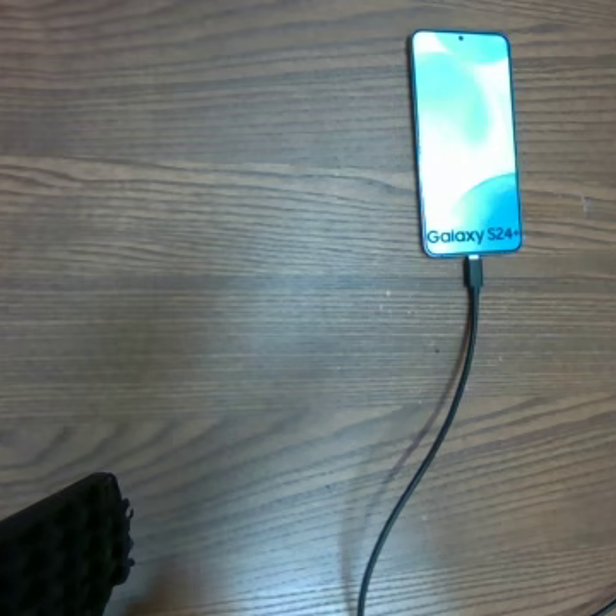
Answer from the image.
How much space is there between your fingertips and the phone @ x=462, y=69? Answer in a sentence. -> Right now, the phone @ x=462, y=69 is 362 millimeters from the gripper tips.
